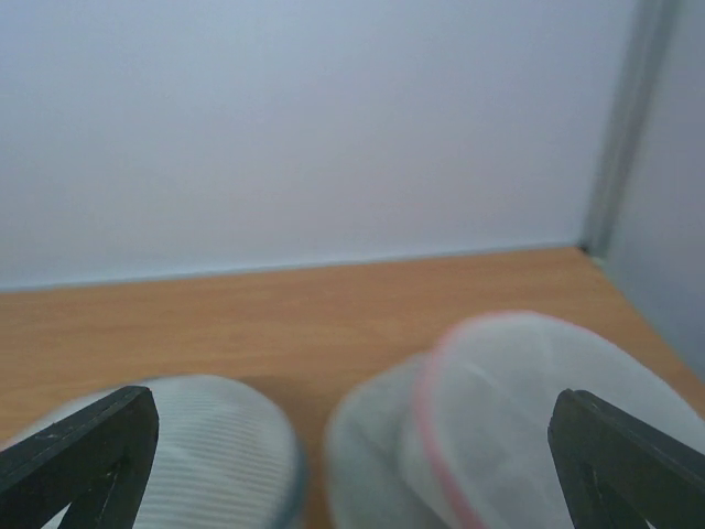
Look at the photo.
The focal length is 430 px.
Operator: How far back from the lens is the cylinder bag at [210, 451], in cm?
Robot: 22.5 centimetres
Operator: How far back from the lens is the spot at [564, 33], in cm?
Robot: 44.2 centimetres
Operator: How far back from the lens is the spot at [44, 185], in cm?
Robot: 50.1 centimetres
